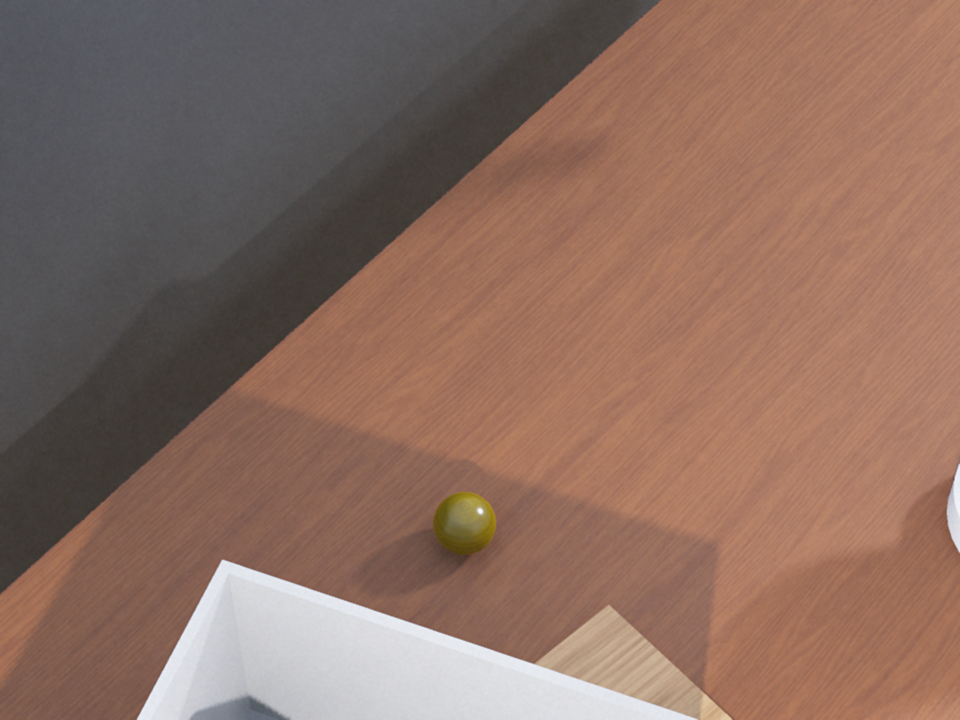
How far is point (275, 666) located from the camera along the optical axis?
1363 mm

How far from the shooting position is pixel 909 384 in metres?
1.593

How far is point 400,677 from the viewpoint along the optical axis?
131.2 cm

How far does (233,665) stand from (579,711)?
23.0 cm

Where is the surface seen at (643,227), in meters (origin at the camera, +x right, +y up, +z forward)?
(0.125, 0.102, 1.683)

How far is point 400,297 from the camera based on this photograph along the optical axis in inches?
64.59

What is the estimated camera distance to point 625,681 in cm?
144.1

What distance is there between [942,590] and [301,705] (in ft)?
1.449

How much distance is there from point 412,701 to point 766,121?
25.14 inches

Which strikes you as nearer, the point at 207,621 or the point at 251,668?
the point at 207,621

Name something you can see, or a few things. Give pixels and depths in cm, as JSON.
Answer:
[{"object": "ball", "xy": [464, 523], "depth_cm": 147.2}]

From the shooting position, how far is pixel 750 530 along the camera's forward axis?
151.6 centimetres

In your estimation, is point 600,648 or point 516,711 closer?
point 516,711

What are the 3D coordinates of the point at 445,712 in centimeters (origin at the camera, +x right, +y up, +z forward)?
(-2.1, -21.3, 132.5)

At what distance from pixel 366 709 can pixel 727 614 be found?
26.7cm

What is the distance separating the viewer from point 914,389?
5.217ft

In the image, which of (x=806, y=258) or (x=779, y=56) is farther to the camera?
(x=779, y=56)

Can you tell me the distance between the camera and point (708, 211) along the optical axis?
1693 mm
